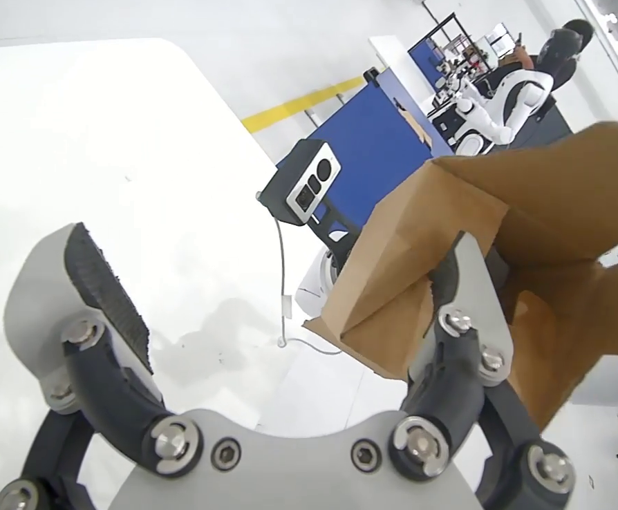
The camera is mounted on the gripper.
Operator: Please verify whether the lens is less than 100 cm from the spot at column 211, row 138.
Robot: Yes
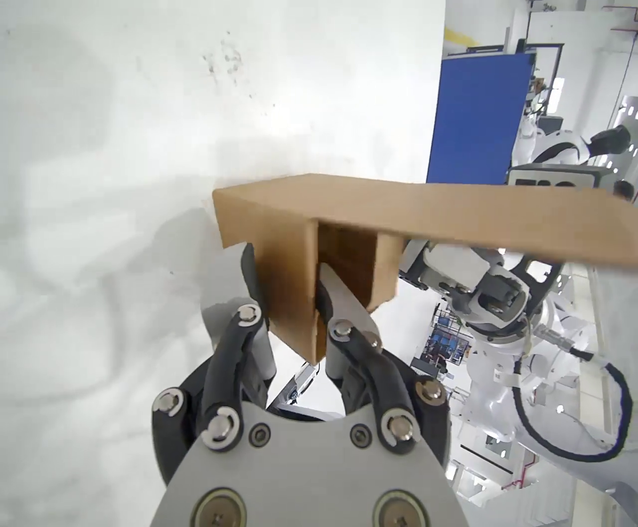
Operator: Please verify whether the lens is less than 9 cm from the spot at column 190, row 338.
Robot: No
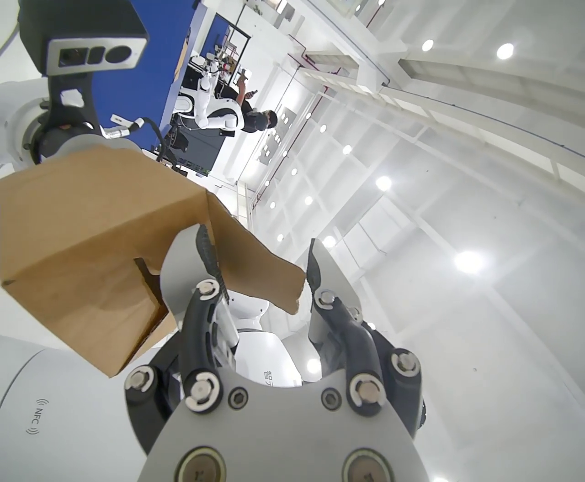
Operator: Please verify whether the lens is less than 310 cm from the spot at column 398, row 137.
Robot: No
